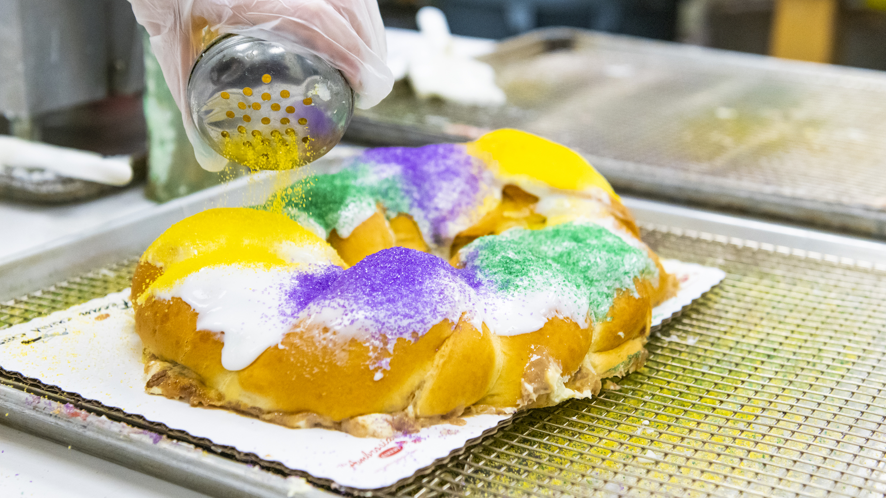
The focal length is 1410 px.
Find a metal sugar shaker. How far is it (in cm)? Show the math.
Pixel: (267, 103)
Edge pixels: (188, 82), (348, 124)
Size in pixels = √((348 - 188)² + (124 - 82)²) = 165 px
Physical size ≈ 7.9 cm
Depth = focal length × physical size / size in pixels = 1410 × 7.9 / 165 = 67.5 cm
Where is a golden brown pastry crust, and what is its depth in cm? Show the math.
Pixel: (418, 363)
Edge pixels: (149, 371), (646, 330)
Size in pixels = √((646 - 149)² + (371 - 330)²) = 499 px
Physical size ≈ 23.7 cm
Depth = focal length × physical size / size in pixels = 1410 × 23.7 / 499 = 67.0 cm
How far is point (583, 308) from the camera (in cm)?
70.1
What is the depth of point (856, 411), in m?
0.686
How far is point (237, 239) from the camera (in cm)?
72.1
